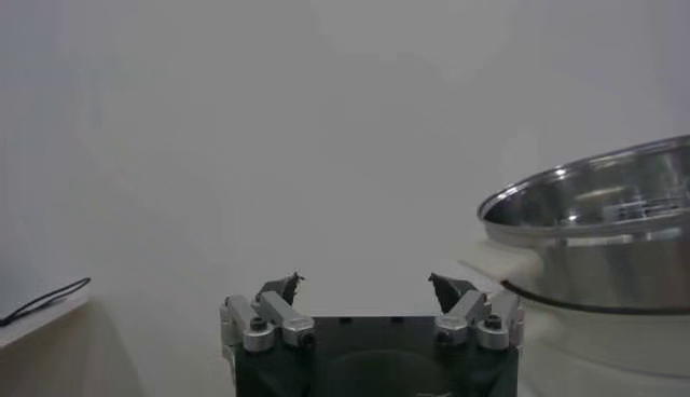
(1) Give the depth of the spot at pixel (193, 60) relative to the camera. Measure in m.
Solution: 0.617 m or so.
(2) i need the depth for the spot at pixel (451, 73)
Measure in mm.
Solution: Looks like 645 mm.
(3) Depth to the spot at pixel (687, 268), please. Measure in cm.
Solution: Looks like 24.2 cm.
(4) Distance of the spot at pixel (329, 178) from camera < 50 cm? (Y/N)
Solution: N.
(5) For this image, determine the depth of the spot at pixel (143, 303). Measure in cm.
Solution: Approximately 66.6 cm.
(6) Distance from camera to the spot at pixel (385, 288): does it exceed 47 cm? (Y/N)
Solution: Y.
